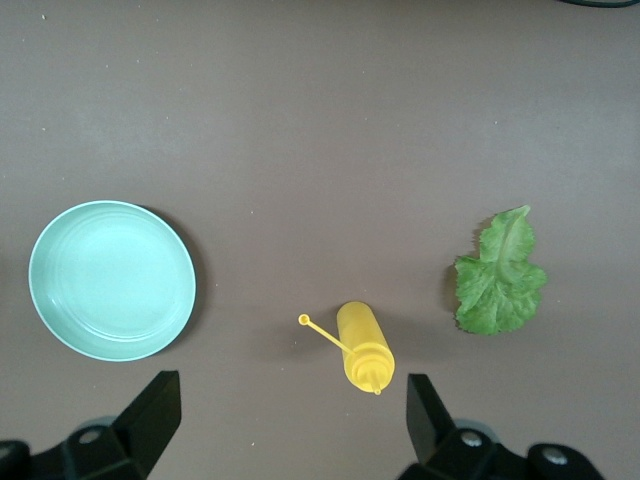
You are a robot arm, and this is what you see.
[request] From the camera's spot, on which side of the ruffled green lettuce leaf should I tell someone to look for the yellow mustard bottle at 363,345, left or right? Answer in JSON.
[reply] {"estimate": "left"}
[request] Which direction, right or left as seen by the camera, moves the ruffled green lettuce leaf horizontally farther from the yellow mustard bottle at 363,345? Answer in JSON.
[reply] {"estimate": "right"}
